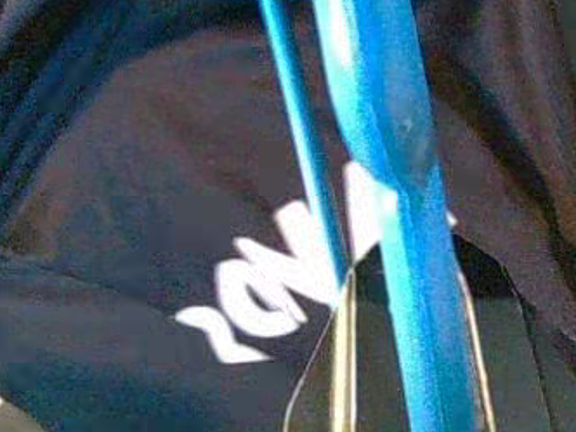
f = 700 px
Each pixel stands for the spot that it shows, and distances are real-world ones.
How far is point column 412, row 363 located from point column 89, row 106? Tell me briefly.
Roughly 109 millimetres.
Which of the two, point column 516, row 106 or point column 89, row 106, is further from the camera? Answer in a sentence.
Point column 89, row 106 is more distant.
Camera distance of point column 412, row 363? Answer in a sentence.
I'd estimate 65 millimetres.
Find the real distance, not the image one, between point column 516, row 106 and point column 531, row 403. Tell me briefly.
Roughly 70 millimetres.
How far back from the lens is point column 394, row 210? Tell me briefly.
About 59 millimetres from the camera.
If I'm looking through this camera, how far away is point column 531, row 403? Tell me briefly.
Maybe 73 millimetres.
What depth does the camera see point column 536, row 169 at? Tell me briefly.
Roughly 137 millimetres from the viewpoint.
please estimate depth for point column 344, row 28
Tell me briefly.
Maybe 55 millimetres.
